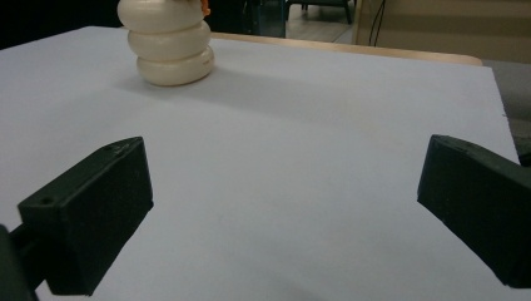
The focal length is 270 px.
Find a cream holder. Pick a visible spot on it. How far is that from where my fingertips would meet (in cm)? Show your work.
Where the fingertips would meet: at (286, 166), depth ≈ 11.2 cm
Cream holder: at (168, 39), depth ≈ 31.4 cm
Forward = object depth - fingertip depth = 31.4 - 11.2 = 20.2 cm
Right of the fingertips ≈ -12.1 cm
Down from the fingertips ≈ -13.5 cm
Straight-line distance = sqrt(forward^2 + right^2 + down^2) = sqrt(20.2^2 + (-12.1)^2 + (-13.5)^2) = 27.1 cm
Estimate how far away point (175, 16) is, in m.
0.303
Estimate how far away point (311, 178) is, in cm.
20.6
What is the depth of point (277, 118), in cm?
27.7
